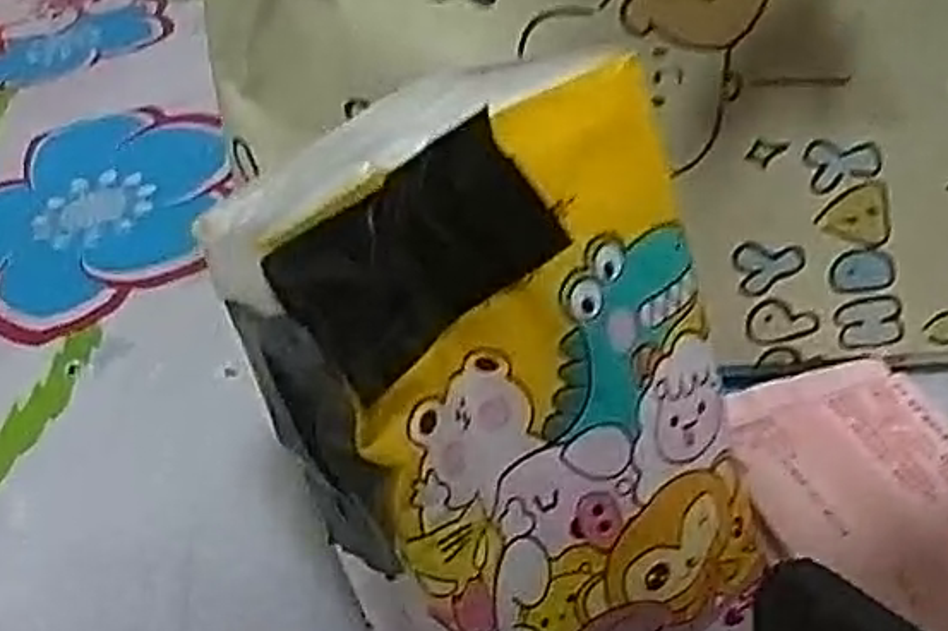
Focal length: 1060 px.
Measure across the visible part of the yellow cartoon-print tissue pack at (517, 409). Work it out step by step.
Real size ≈ 5.0 cm
Endpoints: (313, 491), (706, 334)
Size in the image = √((706 - 313)² + (491 - 334)²) = 423 px
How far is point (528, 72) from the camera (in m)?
0.114
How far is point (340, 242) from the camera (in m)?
0.096
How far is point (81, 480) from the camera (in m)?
0.170
